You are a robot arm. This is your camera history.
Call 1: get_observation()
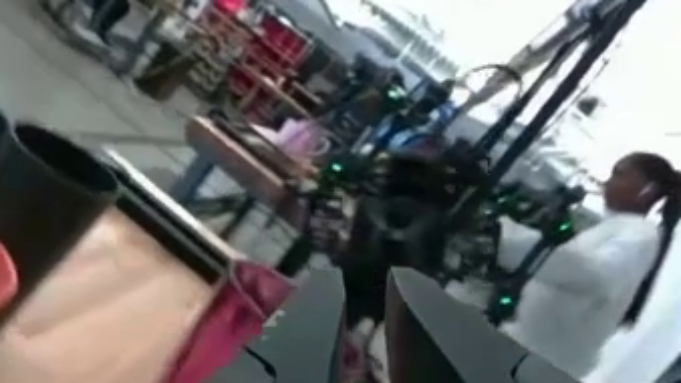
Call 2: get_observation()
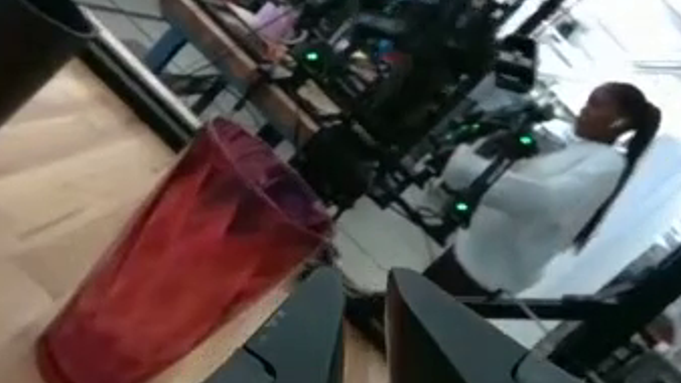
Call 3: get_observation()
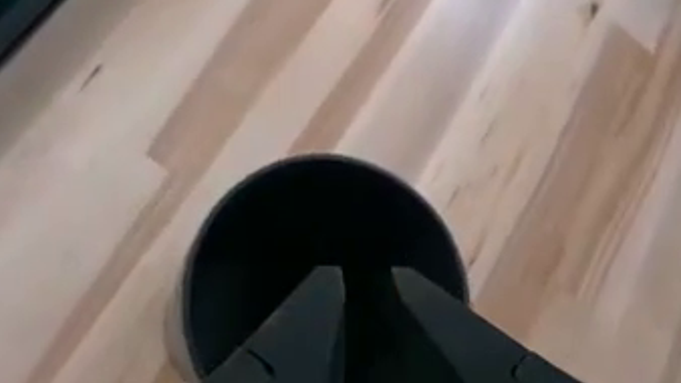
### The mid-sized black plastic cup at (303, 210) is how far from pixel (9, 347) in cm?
about 15.0 centimetres

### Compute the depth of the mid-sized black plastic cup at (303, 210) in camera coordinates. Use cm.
about 18.2 centimetres

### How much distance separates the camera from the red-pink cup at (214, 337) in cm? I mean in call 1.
about 31.7 centimetres

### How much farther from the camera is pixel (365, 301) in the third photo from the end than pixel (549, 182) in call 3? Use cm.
36.9 centimetres

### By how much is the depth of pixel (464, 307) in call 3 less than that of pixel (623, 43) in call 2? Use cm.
467.2 centimetres

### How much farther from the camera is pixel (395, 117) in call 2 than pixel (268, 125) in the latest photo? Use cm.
29.4 centimetres

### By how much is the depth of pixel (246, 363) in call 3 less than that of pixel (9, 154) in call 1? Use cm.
29.0 centimetres

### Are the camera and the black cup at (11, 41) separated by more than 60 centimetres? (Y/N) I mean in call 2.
N

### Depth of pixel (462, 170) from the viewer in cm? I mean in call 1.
about 65.4 centimetres

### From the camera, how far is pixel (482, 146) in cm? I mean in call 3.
about 35.2 centimetres

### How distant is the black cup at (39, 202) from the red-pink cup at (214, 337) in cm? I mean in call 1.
about 13.5 centimetres

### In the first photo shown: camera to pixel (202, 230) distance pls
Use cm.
about 89.8 centimetres

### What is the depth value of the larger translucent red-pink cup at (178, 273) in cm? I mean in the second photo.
about 30.6 centimetres

